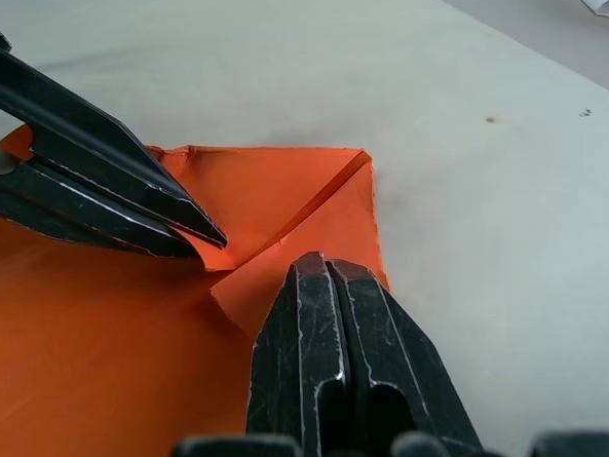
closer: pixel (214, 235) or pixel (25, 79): pixel (25, 79)
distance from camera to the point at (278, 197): 0.124 meters
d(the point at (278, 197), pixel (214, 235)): 0.023 meters
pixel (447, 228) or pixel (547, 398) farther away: pixel (447, 228)
